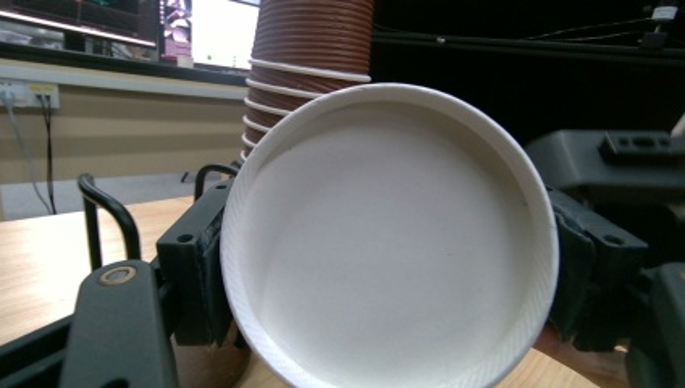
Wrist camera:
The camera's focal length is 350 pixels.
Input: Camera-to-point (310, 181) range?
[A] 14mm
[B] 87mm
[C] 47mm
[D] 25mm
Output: B
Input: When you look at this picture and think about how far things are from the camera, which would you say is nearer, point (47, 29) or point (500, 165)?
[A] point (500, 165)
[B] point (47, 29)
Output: A
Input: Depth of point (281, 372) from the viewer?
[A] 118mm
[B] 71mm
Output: B
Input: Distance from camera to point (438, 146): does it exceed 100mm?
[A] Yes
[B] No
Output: B
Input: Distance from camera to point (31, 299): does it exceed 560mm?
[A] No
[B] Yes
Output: A
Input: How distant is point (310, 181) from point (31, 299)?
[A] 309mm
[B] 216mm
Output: A
